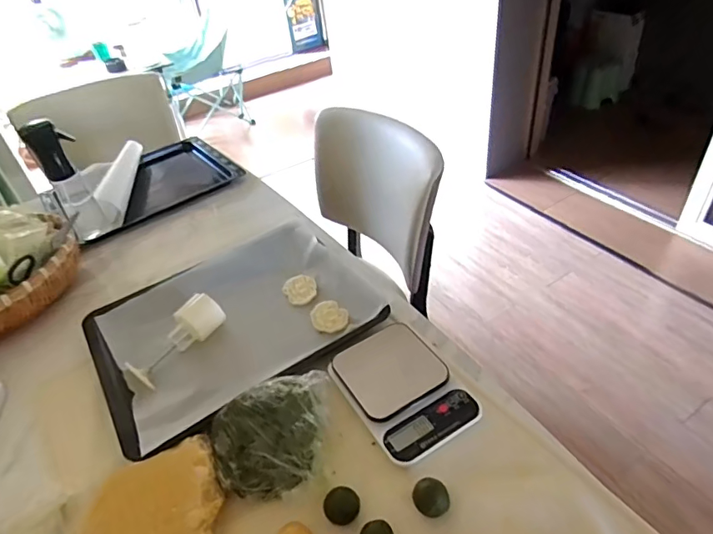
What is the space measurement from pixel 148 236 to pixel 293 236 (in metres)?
0.337

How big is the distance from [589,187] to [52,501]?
83.68 inches

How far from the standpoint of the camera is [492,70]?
6.674 feet

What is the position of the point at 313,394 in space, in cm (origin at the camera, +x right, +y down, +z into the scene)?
(-5.1, 15.0, 57.6)

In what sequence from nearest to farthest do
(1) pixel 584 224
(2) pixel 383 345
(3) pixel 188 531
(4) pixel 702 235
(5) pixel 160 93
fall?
(3) pixel 188 531
(2) pixel 383 345
(5) pixel 160 93
(4) pixel 702 235
(1) pixel 584 224

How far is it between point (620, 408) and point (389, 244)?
83.5 cm

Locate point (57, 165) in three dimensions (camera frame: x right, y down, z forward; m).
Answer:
(-0.542, -0.184, 0.885)

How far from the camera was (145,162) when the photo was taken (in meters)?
1.223

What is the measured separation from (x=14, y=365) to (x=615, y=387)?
57.76 inches

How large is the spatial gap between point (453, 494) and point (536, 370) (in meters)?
1.087

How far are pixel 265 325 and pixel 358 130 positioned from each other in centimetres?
56.4

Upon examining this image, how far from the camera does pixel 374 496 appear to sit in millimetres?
533

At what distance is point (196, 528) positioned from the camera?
500mm

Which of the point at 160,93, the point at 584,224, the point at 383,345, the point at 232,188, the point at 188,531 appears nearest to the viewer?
the point at 188,531

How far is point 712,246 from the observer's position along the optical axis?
182.7 cm

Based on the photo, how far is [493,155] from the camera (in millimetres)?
2314

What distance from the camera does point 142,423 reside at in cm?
61.9

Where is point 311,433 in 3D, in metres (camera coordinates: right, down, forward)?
(-0.051, 0.188, 0.551)

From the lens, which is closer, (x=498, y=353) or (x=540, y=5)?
(x=498, y=353)

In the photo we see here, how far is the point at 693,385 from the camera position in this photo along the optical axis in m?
1.395

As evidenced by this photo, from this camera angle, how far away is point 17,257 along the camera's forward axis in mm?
769

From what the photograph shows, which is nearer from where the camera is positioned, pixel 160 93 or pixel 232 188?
pixel 232 188

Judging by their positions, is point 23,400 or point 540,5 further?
point 540,5
